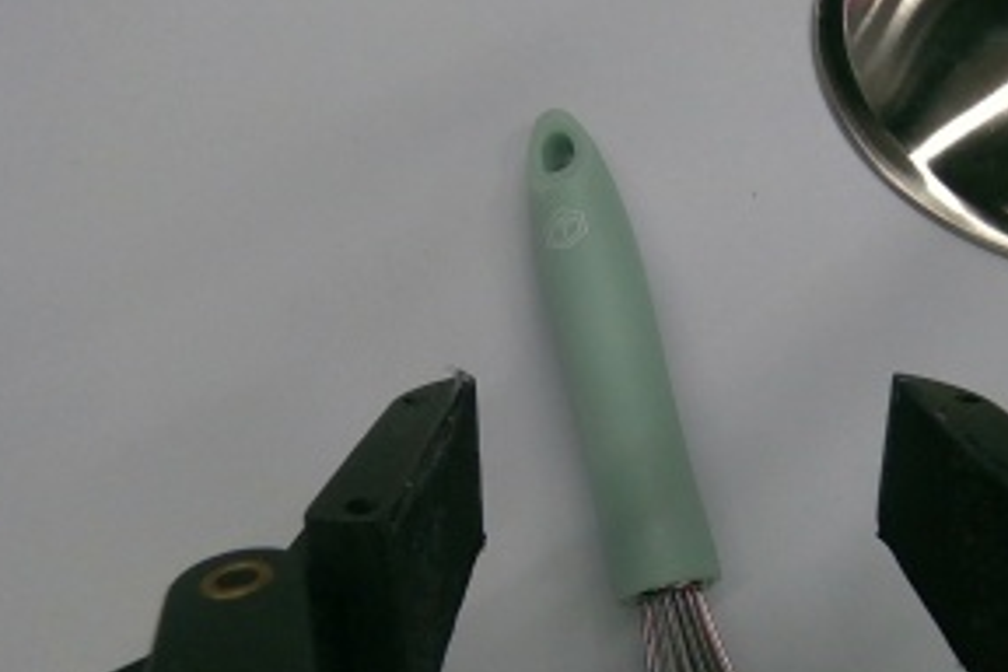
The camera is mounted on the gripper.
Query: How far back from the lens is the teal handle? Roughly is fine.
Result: 17 cm.
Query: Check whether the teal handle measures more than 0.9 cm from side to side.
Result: Yep.
